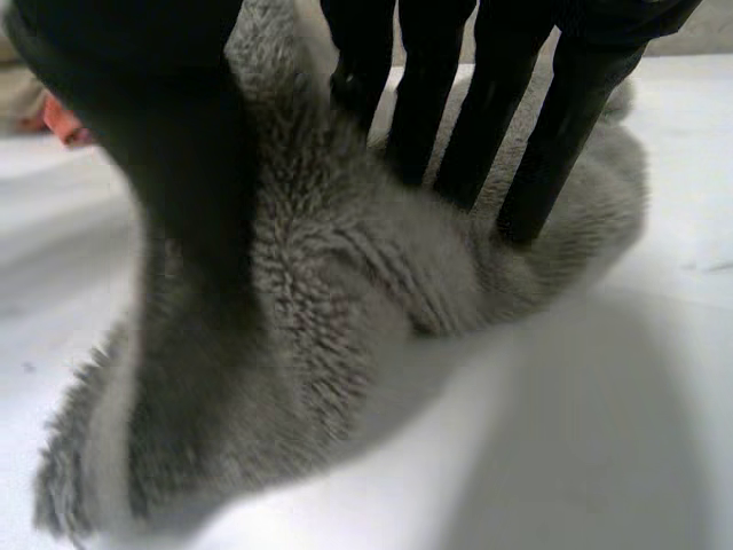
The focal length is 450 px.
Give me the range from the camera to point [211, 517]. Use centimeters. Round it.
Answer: 10
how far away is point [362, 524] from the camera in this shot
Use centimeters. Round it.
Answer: 10
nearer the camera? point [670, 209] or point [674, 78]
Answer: point [670, 209]
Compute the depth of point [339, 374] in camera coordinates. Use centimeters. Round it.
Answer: 12
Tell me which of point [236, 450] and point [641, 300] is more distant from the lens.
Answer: point [641, 300]
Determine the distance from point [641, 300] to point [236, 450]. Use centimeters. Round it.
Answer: 14
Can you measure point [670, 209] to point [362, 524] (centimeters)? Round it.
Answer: 20
